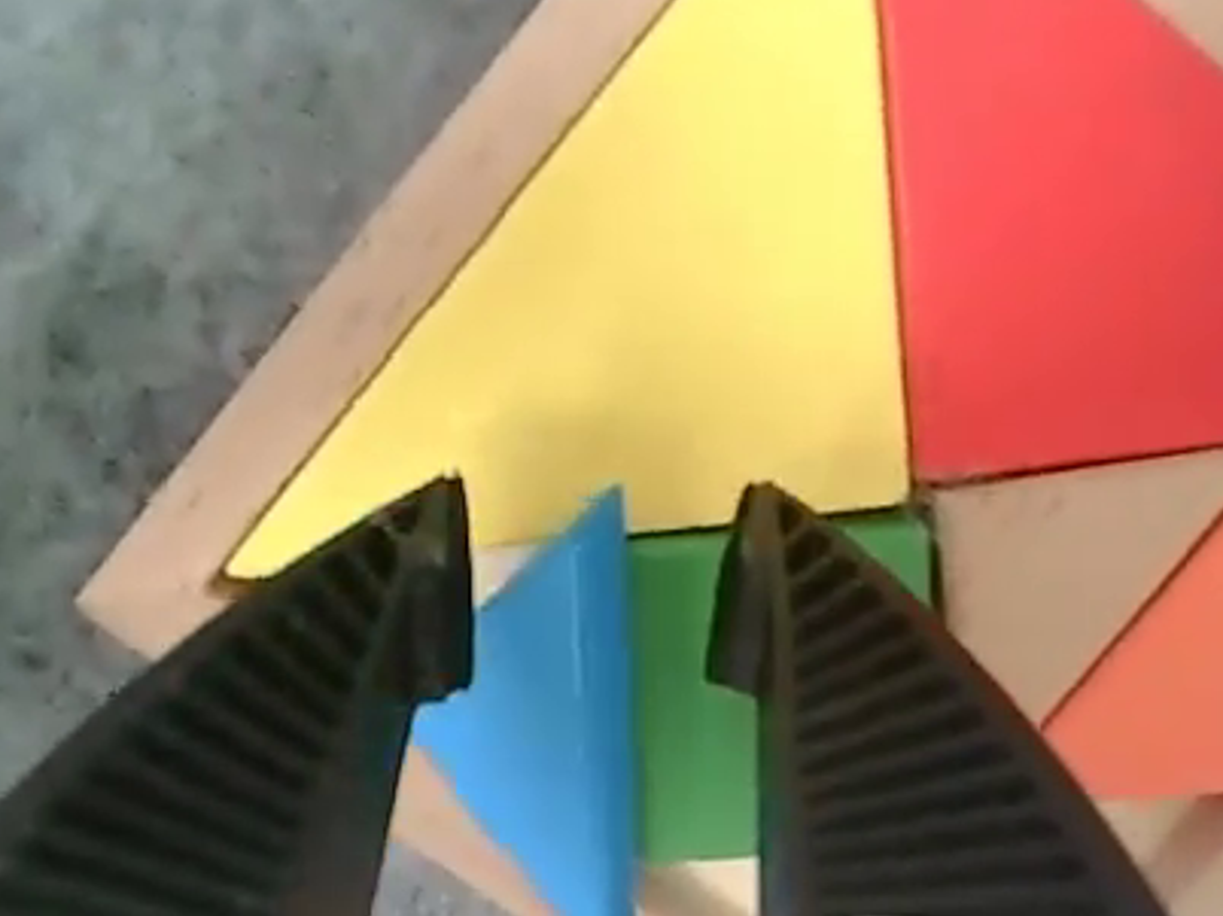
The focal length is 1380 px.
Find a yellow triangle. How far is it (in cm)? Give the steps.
Pixel: (646, 278)
Edges: (534, 176), (907, 474)
Size in the image = √((907 - 534)² + (474 - 176)²) = 477 px
Real size ≈ 4.7 cm
Depth = focal length · real size / size in the image = 1380 · 4.7 / 477 = 13.6 cm
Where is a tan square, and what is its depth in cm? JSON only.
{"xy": [1087, 567], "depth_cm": 14.1}
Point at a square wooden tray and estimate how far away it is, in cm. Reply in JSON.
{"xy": [494, 171], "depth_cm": 13.3}
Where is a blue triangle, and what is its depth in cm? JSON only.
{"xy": [549, 734], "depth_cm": 12.9}
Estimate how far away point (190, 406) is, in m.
0.143
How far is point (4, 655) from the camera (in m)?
0.145
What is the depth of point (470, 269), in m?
0.135
